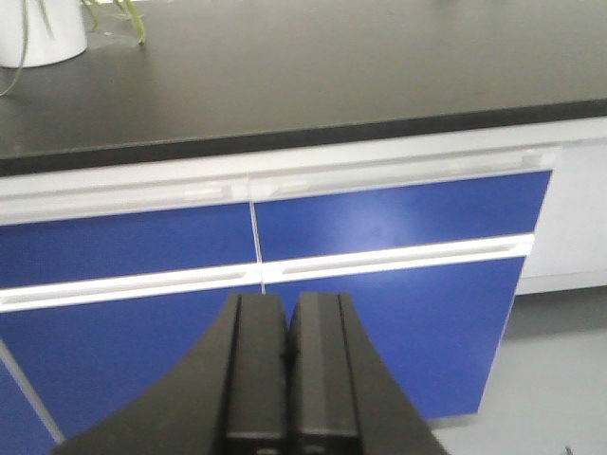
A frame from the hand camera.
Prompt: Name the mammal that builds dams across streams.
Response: The beaver

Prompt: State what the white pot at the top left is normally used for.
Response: It is normally used to hold a growing plant.

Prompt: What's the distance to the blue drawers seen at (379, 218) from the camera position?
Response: 618 millimetres

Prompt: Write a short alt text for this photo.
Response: A gripper points toward blue drawer fronts with white trim beneath a dark countertop.

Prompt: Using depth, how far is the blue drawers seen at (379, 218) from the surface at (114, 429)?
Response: 567 millimetres

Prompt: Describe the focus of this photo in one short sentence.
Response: The picture is somewhat soft, with the gripper in the foreground looking blurry.

